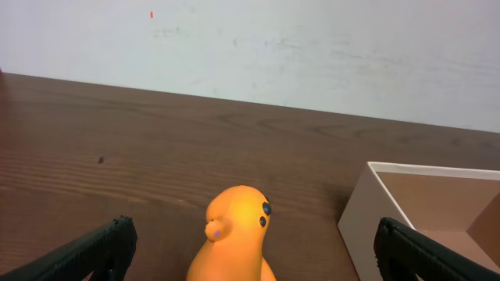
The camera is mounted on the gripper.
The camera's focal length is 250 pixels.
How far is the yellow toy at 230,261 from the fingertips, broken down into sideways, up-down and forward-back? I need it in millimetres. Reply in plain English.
To land the fingertips on the yellow toy at 230,261, translate the gripper 16 millimetres left, 94 millimetres down and 61 millimetres forward.
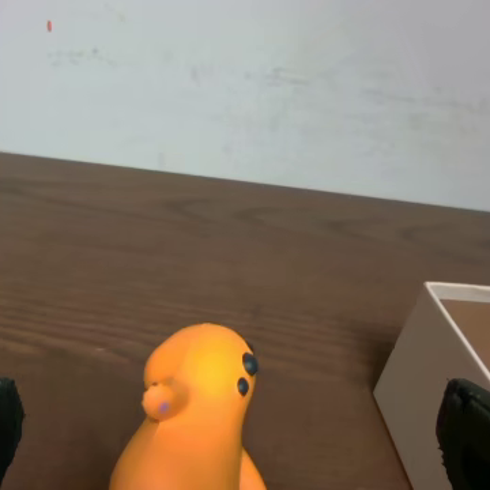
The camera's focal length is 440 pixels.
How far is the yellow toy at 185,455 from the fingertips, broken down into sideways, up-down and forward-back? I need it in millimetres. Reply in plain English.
To land the fingertips on the yellow toy at 185,455, translate the gripper 16 millimetres left, 94 millimetres down and 61 millimetres forward.
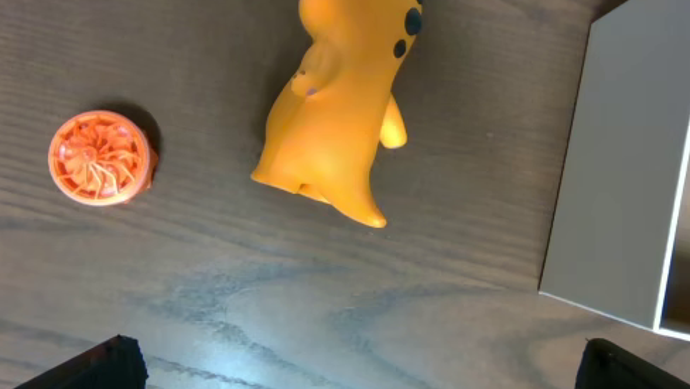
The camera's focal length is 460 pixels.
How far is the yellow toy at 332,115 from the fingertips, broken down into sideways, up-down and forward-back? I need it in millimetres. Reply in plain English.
To land the fingertips on the yellow toy at 332,115, translate the gripper 10 millimetres left, 11 millimetres up and 146 millimetres forward.
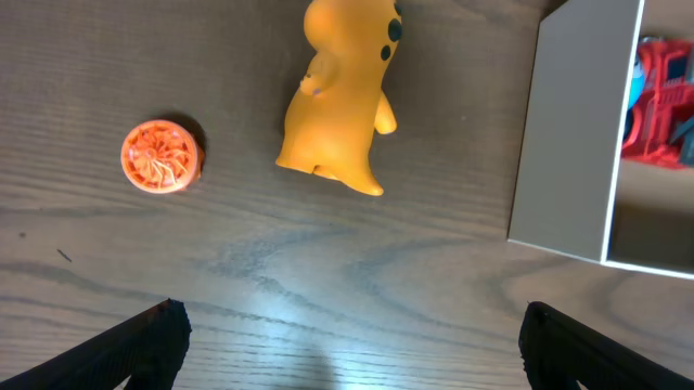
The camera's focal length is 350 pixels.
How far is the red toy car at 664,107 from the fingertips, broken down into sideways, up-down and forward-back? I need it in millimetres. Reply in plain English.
To land the fingertips on the red toy car at 664,107, translate the gripper 220 millimetres right, 20 millimetres up and 176 millimetres forward.
